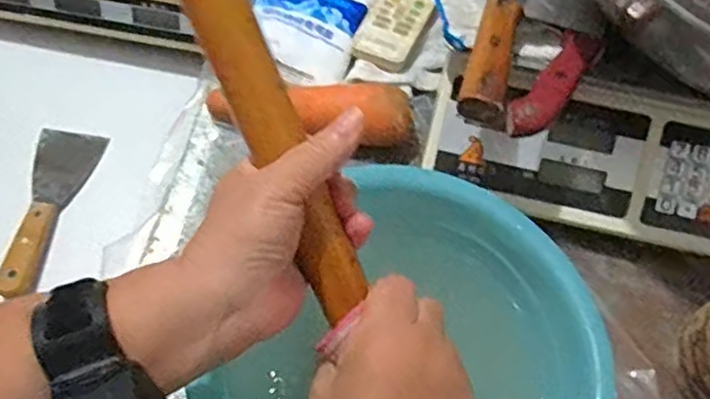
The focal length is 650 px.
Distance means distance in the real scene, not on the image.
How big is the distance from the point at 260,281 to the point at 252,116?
8.4 cm

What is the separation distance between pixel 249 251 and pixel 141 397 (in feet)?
0.276

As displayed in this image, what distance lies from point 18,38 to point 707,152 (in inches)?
27.92

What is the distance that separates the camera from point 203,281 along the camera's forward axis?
11.82 inches

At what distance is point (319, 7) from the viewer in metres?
0.652

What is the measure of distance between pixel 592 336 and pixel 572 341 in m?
0.014

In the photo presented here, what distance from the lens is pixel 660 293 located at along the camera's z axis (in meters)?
0.560

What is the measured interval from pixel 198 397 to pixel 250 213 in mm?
163

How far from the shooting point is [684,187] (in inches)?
21.91

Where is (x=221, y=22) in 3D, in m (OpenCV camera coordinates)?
(-0.065, -0.083, 0.320)

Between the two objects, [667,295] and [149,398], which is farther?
[667,295]

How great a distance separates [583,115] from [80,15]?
516mm

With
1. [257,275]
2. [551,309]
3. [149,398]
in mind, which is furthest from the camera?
[551,309]

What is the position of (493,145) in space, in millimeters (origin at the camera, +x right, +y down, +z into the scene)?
(116, -43, 564)

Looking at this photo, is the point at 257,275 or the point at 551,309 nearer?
the point at 257,275

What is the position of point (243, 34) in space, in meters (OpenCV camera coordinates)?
(-0.055, -0.078, 0.323)

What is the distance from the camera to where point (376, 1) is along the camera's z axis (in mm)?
665

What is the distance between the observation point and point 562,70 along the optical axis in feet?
1.649

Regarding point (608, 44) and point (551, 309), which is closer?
point (551, 309)

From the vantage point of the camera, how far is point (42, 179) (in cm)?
64.4

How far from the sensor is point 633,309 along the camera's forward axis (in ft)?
1.793

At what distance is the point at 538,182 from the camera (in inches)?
22.05

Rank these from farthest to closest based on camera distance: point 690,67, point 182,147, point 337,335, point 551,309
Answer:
point 182,147, point 690,67, point 551,309, point 337,335
